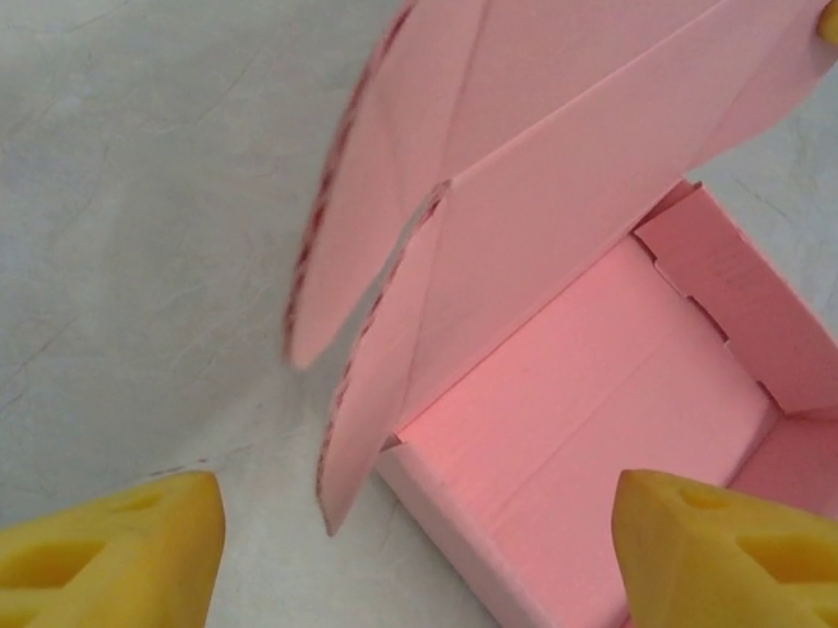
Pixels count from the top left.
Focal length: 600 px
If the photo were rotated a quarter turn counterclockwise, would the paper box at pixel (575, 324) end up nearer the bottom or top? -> Top.
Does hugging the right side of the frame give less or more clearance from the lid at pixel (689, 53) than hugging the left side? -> Less.
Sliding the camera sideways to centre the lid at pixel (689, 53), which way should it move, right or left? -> Right.
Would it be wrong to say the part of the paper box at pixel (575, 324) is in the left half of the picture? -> Yes.
